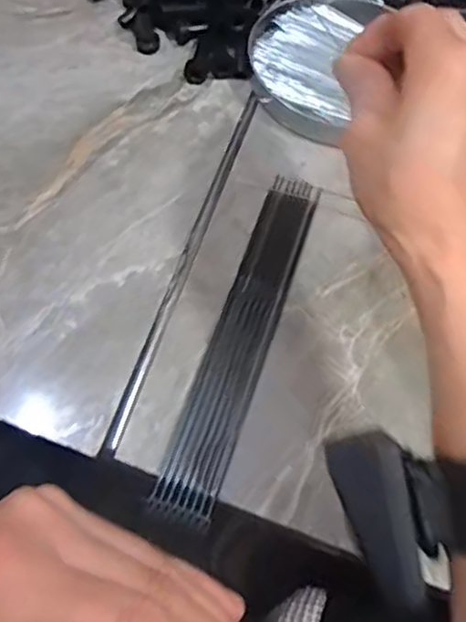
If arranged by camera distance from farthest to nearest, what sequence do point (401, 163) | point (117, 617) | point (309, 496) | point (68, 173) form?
point (68, 173) → point (309, 496) → point (401, 163) → point (117, 617)

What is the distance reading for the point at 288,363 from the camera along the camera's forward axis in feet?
1.40

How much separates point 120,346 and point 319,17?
281 mm

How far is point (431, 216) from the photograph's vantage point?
11.13 inches

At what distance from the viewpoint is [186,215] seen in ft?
1.50

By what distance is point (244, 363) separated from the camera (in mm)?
424

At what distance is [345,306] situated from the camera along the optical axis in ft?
1.44

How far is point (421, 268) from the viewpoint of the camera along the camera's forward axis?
28.7 centimetres

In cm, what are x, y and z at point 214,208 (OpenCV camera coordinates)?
(-1.3, -6.9, 45.7)

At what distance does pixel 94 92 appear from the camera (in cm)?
47.9

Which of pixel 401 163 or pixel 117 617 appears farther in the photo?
pixel 401 163

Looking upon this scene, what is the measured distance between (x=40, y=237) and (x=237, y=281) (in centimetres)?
13.3

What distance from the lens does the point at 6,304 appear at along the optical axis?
42.4cm

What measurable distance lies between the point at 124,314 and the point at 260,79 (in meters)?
0.20

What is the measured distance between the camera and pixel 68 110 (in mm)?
472

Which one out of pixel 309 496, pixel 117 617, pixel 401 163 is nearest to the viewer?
pixel 117 617

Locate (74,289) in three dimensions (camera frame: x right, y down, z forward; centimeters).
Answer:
(-10.2, -1.4, 43.1)

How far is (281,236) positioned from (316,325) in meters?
0.06

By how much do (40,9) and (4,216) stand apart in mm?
178

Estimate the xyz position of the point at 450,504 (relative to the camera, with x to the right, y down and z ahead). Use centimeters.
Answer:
(8.5, 7.6, 28.1)

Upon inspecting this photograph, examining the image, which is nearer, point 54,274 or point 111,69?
point 54,274

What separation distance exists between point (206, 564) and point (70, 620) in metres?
0.69
